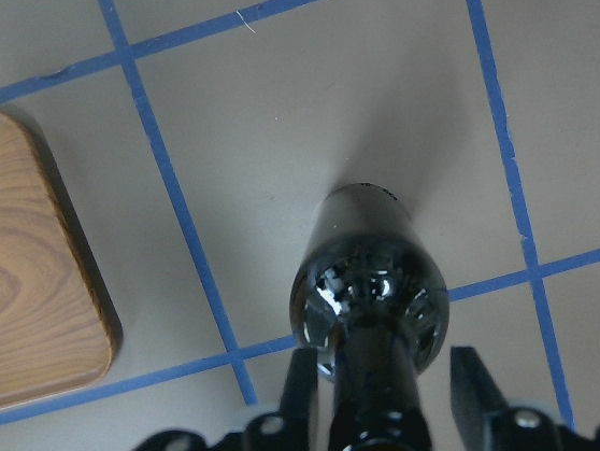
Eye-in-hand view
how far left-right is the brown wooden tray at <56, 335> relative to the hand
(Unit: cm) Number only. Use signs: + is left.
+24
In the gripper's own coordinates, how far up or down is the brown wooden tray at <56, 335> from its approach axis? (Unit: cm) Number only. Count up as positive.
-8
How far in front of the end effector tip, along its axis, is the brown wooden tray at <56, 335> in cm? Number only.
22
